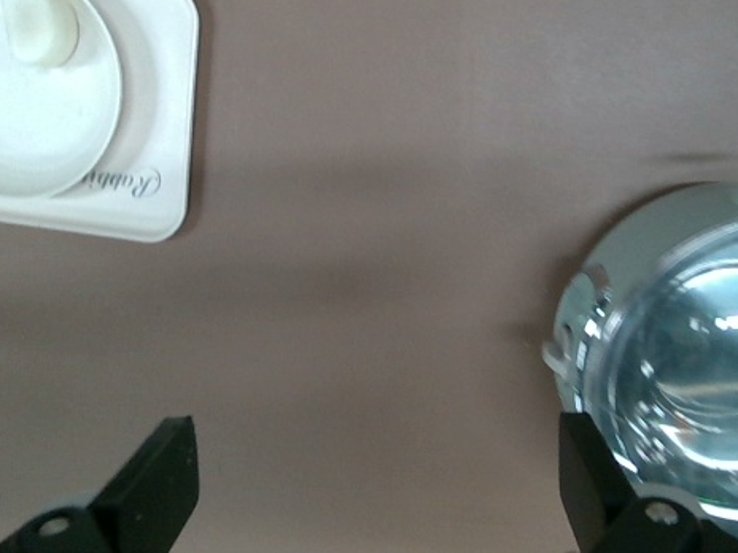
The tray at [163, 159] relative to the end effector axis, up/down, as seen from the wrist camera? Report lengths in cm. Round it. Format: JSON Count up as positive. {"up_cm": 5}
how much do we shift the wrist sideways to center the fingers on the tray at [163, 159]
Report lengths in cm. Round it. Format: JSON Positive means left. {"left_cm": 20}
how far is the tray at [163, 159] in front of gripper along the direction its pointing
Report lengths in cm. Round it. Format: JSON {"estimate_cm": 37}
